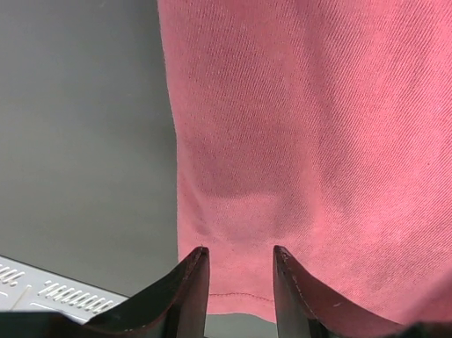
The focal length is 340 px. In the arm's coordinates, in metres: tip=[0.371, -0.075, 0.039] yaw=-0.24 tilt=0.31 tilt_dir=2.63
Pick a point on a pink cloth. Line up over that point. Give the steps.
Pink cloth: pixel (345, 126)
Spot straight below the gripper: (247, 234)
Gap right in the picture ≈ 0.032 m
Gap up in the picture ≈ 0.059 m
Picture right, in the arm's axes = (cos(yaw), sin(yaw)) = (cos(-0.24), sin(-0.24)) = (0.971, -0.238)
Picture up, in the arm's axes = (-sin(yaw), cos(yaw)) = (0.238, 0.971)
Move = gap right · picture right + gap up · picture up = 0.032 · (0.971, -0.238) + 0.059 · (0.238, 0.971) = (0.045, 0.050) m
Target = tip + move = (0.371, -0.075) + (0.045, 0.050) = (0.416, -0.025) m
Length of the move = √(0.045² + 0.050²) = 0.067 m
Lined up before moving (within 0.02 m)? 0.067 ≥ 0.02, so no
